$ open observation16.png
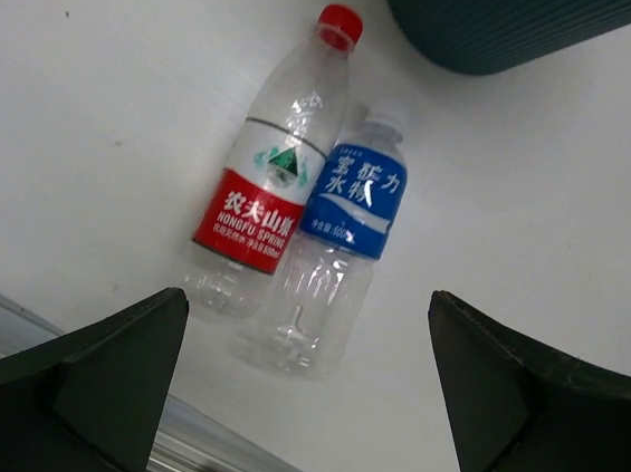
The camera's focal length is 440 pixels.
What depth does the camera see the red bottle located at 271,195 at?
From the lens, the red bottle located at 271,195 is about 28.3 centimeters away.
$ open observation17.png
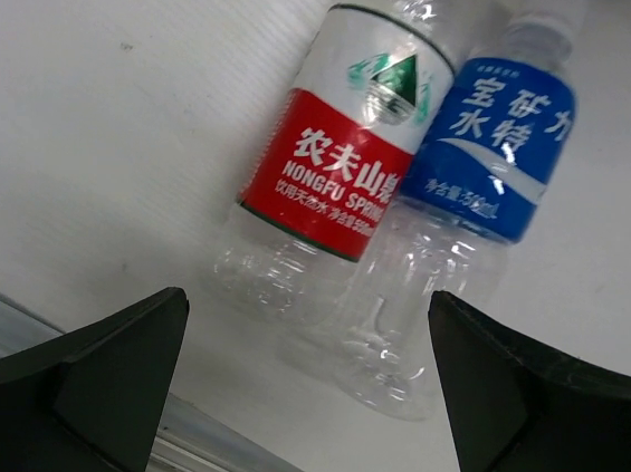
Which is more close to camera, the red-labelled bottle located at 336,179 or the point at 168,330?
Comparing the red-labelled bottle located at 336,179 with the point at 168,330, the nearer to the camera is the point at 168,330.
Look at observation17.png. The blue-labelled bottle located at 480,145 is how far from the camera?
The camera depth at the blue-labelled bottle located at 480,145 is 18.3 centimeters.
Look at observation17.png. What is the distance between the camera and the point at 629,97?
The point at 629,97 lies at roughly 25.5 centimeters from the camera.
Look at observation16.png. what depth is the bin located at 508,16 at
The camera depth at the bin located at 508,16 is 26.4 centimeters.
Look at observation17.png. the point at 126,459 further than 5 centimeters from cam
yes
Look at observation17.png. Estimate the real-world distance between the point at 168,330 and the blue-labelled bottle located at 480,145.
The actual distance between the point at 168,330 and the blue-labelled bottle located at 480,145 is close to 14.1 centimeters.
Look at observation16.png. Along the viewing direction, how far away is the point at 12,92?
The point at 12,92 has a depth from the camera of 30.1 centimeters.
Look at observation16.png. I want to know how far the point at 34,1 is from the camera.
The picture puts the point at 34,1 at a depth of 30.2 centimeters.
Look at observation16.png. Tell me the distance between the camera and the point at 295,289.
The range from the camera to the point at 295,289 is 35.1 centimeters.
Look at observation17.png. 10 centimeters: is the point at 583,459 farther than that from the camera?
no
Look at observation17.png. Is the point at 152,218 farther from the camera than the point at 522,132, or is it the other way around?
Ranking the point at 152,218 and the point at 522,132 by depth, the farther comes out as the point at 152,218.
